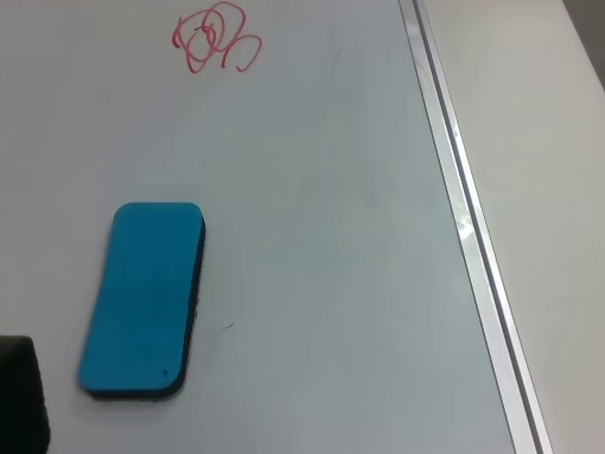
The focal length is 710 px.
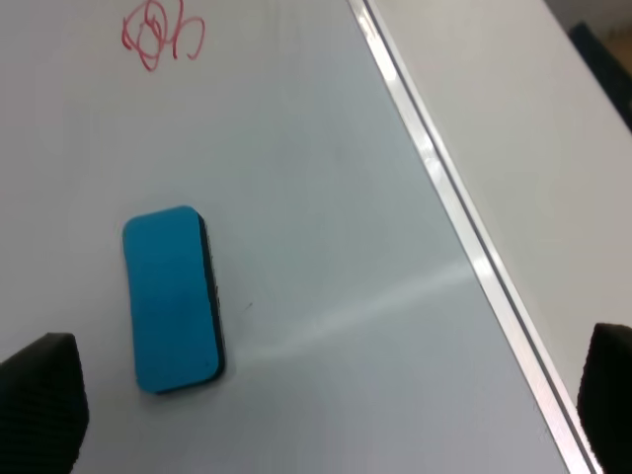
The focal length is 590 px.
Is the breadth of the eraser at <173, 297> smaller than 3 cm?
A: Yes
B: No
B

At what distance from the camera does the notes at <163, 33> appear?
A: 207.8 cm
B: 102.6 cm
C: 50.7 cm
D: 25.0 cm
C

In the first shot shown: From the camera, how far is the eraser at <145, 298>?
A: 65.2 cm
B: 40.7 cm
B

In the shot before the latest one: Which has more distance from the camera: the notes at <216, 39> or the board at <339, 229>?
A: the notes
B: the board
A

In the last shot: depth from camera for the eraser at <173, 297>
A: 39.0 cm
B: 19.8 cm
A

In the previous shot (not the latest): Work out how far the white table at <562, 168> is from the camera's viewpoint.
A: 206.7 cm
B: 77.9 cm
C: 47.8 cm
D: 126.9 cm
C

